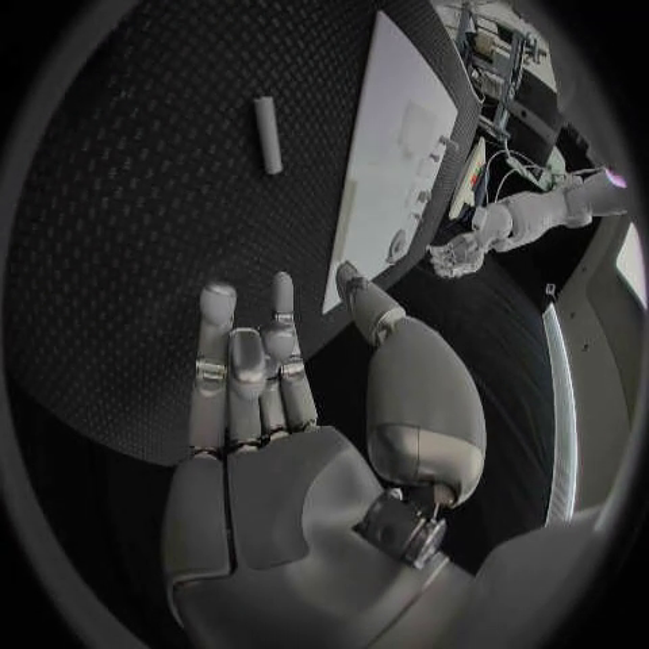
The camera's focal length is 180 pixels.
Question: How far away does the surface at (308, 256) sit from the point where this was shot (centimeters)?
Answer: 23.9 cm

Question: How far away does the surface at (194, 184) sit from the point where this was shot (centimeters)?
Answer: 10.0 cm

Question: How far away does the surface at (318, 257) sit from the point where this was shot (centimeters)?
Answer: 25.4 cm

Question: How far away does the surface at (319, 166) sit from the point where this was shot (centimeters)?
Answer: 16.6 cm

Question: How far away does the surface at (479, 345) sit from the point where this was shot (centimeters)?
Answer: 104.1 cm

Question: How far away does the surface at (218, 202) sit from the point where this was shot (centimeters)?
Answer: 12.1 cm

